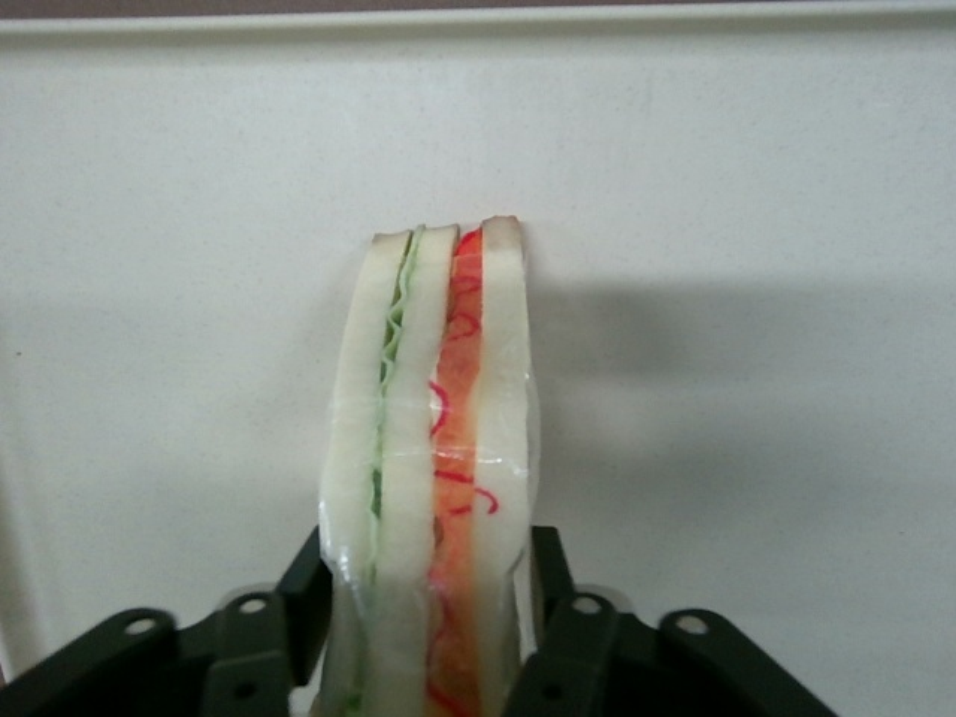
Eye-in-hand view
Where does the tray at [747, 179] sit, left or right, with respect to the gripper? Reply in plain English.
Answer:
In this image, the tray at [747, 179] sits on the gripper's right.
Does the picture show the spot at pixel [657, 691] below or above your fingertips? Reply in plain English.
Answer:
In the picture, the spot at pixel [657, 691] is below the fingertips.
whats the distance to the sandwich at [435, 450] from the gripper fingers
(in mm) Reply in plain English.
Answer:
The distance from the fingertips to the sandwich at [435, 450] is 50 millimeters.
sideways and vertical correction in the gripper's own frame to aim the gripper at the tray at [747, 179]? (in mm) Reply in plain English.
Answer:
The sideways and vertical offset from the gripper's axis to the tray at [747, 179] is 91 millimeters to the right and 105 millimeters up.
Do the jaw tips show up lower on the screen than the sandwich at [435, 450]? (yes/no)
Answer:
Yes.
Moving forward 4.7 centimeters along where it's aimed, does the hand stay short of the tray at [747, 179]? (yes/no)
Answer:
no
